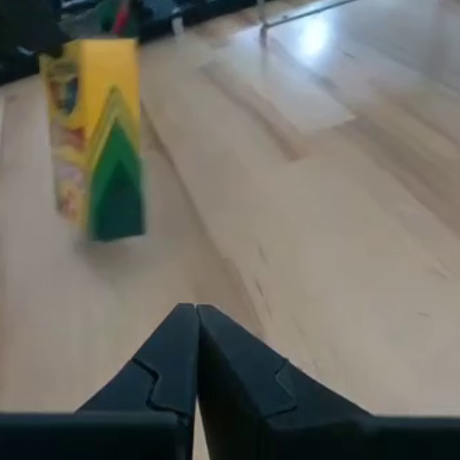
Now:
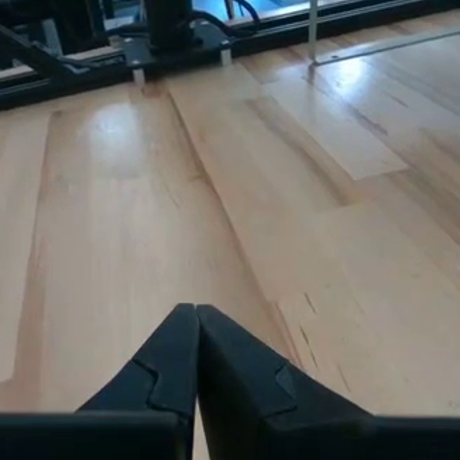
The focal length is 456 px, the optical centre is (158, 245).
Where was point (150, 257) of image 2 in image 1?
hidden
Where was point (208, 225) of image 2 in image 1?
[164, 192]
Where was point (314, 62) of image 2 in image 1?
[265, 24]
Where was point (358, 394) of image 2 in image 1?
[310, 337]
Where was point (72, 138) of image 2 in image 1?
[27, 120]
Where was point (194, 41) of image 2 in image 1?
[144, 12]
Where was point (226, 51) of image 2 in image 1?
[177, 19]
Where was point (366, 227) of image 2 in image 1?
[317, 180]
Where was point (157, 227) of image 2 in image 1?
hidden
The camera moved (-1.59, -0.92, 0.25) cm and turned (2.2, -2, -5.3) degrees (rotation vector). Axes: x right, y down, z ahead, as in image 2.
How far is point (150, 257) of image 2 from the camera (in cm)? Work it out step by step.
Match in image 1: hidden, so can't triangulate
Depth by eye ≈ 28.9 cm
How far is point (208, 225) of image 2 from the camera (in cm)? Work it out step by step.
Match in image 1: (164, 192)
Lens distortion: small
With the camera's turn undone = (164, 192) rotated by (-2.2, 2, 5.3) degrees = (184, 211)
Parallax in x = 184 − 208 = -24 px
Pixels from centre = 184 − 158 = 26 px
Depth = (focal length × move right − pixels from centre × move ahead) ÷ parallax = (456 × (-1.59) − 26 × 0.25) ÷ (-24) = (-725.04 − 6.5) ÷ (-24) = -731.54 ÷ (-24) = 30.5 cm
